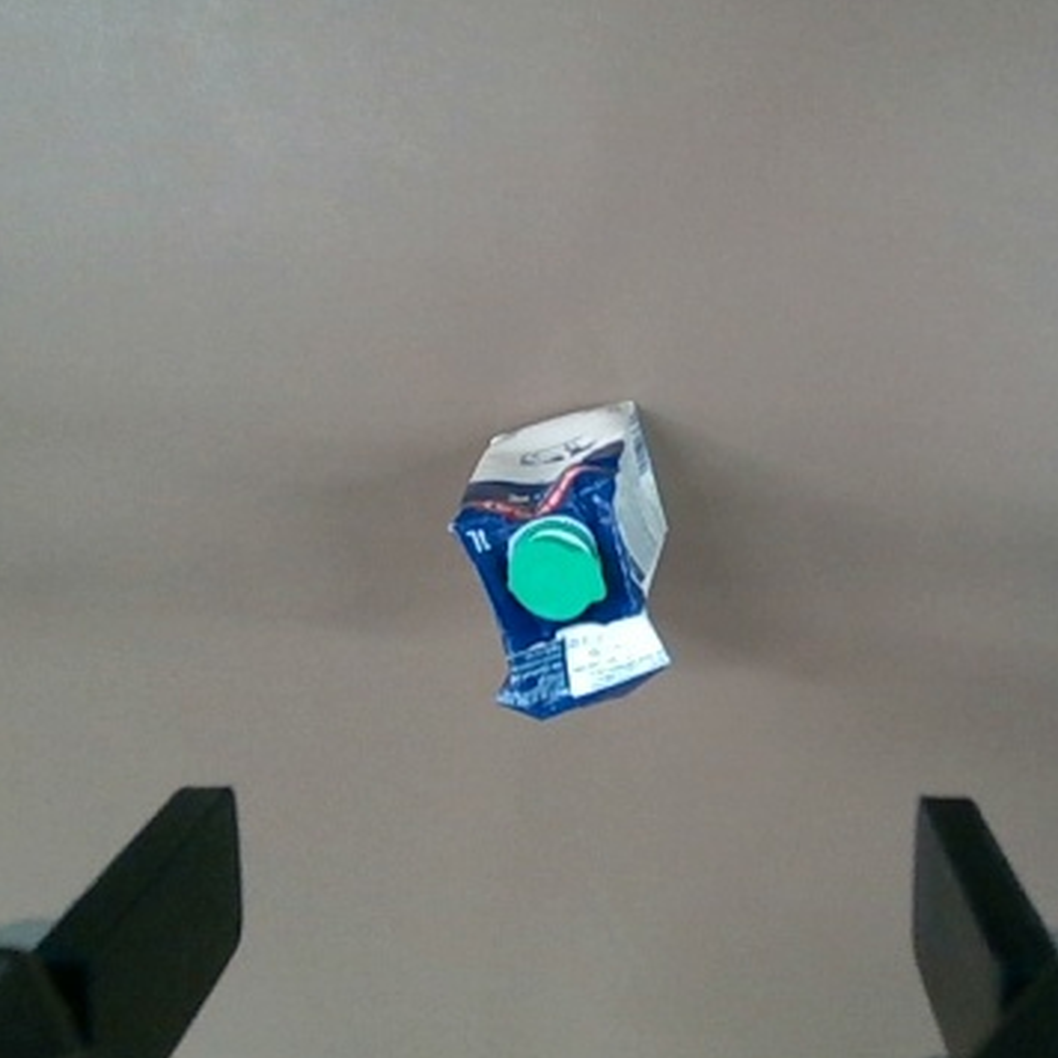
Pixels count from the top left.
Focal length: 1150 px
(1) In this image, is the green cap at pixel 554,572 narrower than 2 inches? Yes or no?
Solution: Yes
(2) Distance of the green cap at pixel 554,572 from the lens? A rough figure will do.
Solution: 39 centimetres
